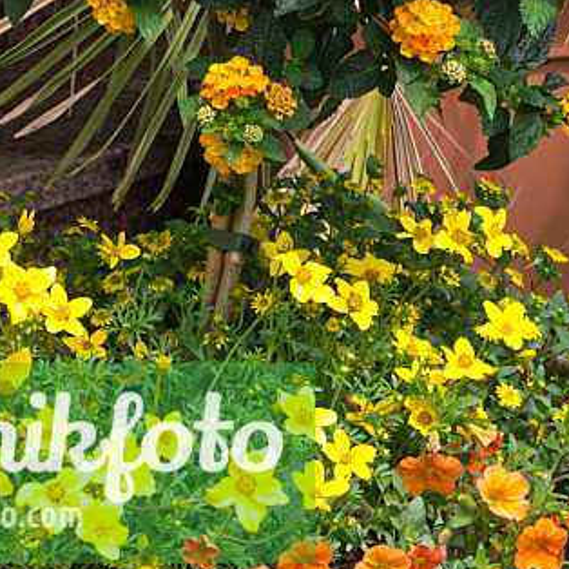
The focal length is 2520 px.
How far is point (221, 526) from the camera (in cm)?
135.2
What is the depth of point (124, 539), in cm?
131.9
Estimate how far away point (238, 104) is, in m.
1.442
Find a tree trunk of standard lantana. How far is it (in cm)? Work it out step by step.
Location: (229, 243)
Edges: (203, 319), (252, 167)
Span in pixels = sqrt((252 - 203)^2 + (319 - 167)^2) = 160 px
True span ≈ 10.3 cm
Depth = focal length * true span / span in pixels = 2520 * 10.3 / 160 = 162.2 cm
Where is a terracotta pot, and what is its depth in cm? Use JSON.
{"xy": [564, 160], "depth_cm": 209.4}
